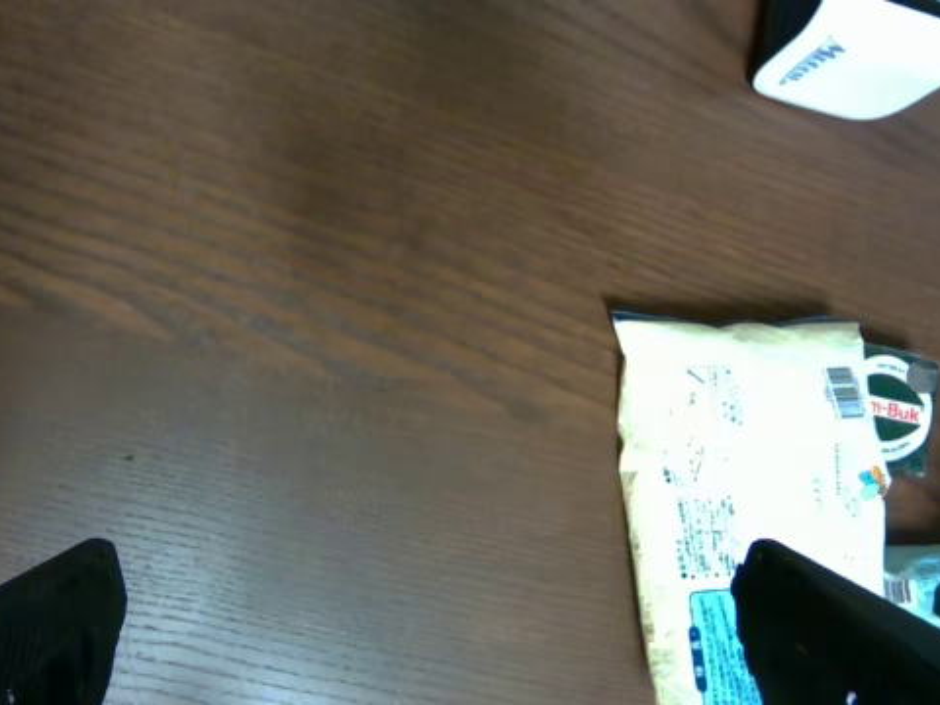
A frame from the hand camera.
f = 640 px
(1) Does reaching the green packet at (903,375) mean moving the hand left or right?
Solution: right
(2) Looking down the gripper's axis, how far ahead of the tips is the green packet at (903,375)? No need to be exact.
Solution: 22 centimetres
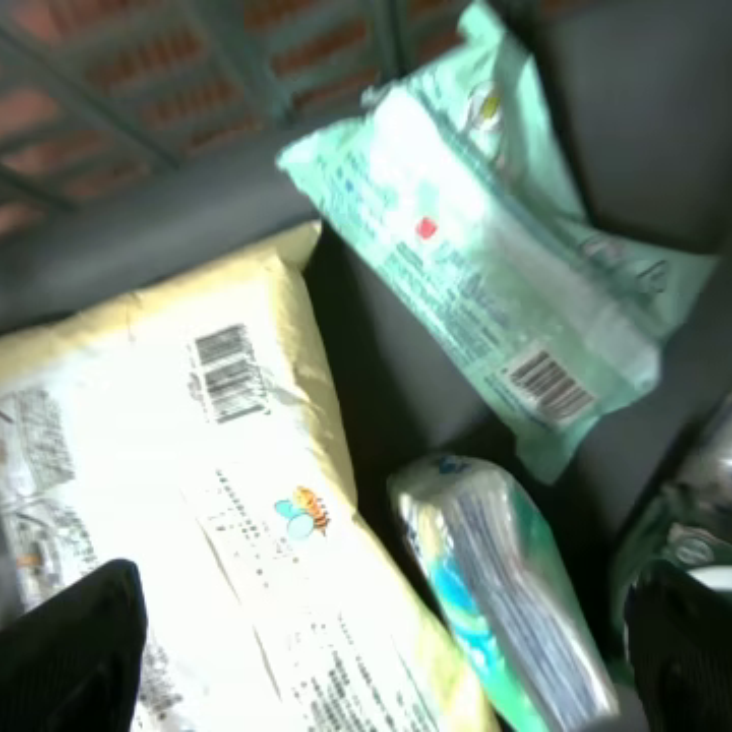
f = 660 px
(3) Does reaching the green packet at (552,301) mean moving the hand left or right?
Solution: right
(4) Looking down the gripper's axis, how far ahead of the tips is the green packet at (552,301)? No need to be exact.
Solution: 10 centimetres
